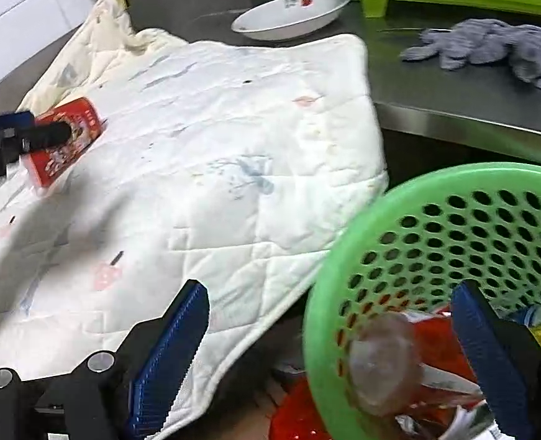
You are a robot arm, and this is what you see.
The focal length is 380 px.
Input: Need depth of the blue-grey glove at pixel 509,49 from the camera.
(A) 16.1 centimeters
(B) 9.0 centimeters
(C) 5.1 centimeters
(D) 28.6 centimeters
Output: (D)
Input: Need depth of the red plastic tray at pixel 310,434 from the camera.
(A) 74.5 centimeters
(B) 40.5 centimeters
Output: (B)
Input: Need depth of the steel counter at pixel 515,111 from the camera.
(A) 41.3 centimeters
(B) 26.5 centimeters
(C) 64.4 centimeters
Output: (B)
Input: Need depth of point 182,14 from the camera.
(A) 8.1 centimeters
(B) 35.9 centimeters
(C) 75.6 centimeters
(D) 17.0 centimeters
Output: (C)
